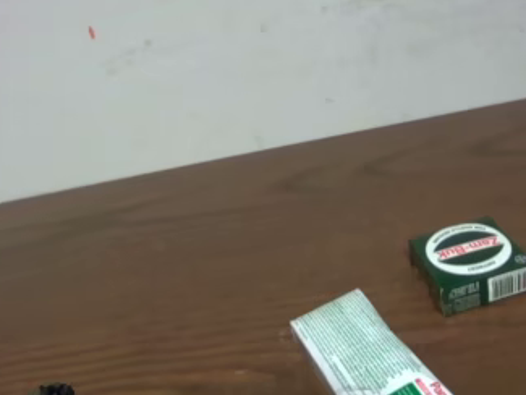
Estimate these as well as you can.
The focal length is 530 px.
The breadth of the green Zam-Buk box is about 6 cm.
